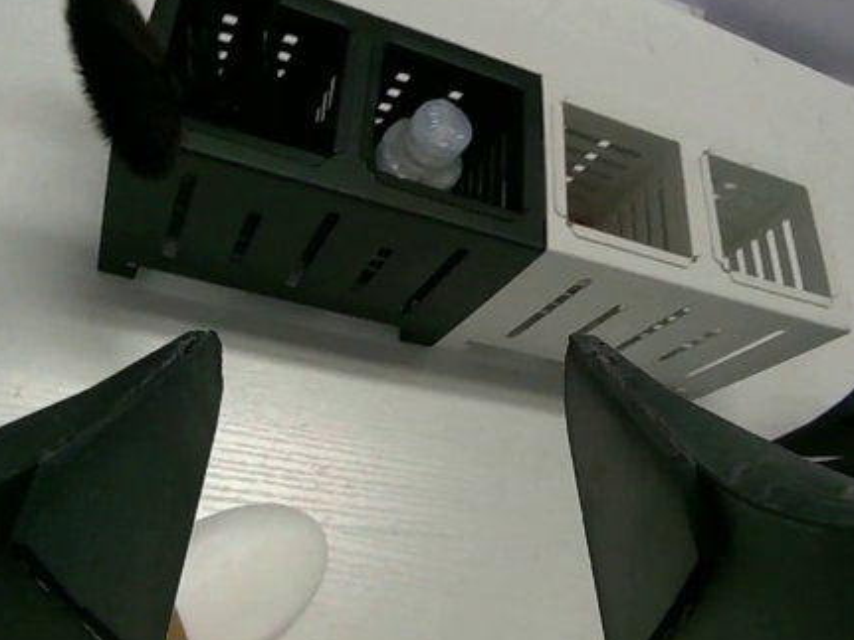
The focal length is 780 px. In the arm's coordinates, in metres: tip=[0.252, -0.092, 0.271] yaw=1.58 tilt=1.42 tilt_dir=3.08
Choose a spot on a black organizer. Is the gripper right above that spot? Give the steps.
Black organizer: at (276, 207)
Going straight down, the gripper lands at: (169, 553)
Offset right in the image ≈ 0.007 m
Offset up in the image ≈ 0.126 m
Image right, in the arm's axes = (cos(yaw), sin(yaw)) = (cos(1.58), sin(1.58)) = (-0.009, 1.000)
Image up, in the arm's axes = (-sin(yaw), cos(yaw)) = (-1.000, -0.009)
Move = offset right × image right + offset up × image up = 0.007 × (-0.009, 1.000) + 0.126 × (-1.000, -0.009) = (-0.126, 0.006) m
Goal = tip + move = (0.252, -0.092) + (-0.126, 0.006) = (0.126, -0.086) m
Length of the move = √((-0.126)² + 0.006²) = 0.126 m
Lined up (within 0.02 m)? 0.126 ≥ 0.02, so no
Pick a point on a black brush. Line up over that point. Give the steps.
Black brush: at (121, 66)
Going straight down, the gripper lands at: (169, 553)
Offset right in the image ≈ -0.064 m
Offset up in the image ≈ 0.130 m
Image right, in the arm's axes = (cos(yaw), sin(yaw)) = (cos(1.58), sin(1.58)) = (-0.009, 1.000)
Image up, in the arm's axes = (-sin(yaw), cos(yaw)) = (-1.000, -0.009)
Move = offset right × image right + offset up × image up = -0.064 × (-0.009, 1.000) + 0.130 × (-1.000, -0.009) = (-0.129, -0.065) m
Goal = tip + move = (0.252, -0.092) + (-0.129, -0.065) = (0.123, -0.157) m
Length of the move = √((-0.129)² + (-0.065)²) = 0.144 m
Lined up already (within 0.02 m)? 0.144 ≥ 0.02, so no
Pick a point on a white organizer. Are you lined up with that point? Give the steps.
White organizer: at (690, 256)
Going straight down, the gripper lands at: (169, 553)
Offset right in the image ≈ 0.210 m
Offset up in the image ≈ 0.136 m
Image right, in the arm's axes = (cos(yaw), sin(yaw)) = (cos(1.58), sin(1.58)) = (-0.009, 1.000)
Image up, in the arm's axes = (-sin(yaw), cos(yaw)) = (-1.000, -0.009)
Move = offset right × image right + offset up × image up = 0.210 × (-0.009, 1.000) + 0.136 × (-1.000, -0.009) = (-0.138, 0.209) m
Goal = tip + move = (0.252, -0.092) + (-0.138, 0.209) = (0.114, 0.117) m
Length of the move = √((-0.138)² + 0.209²) = 0.250 m
Lined up (within 0.02 m)? 0.250 ≥ 0.02, so no
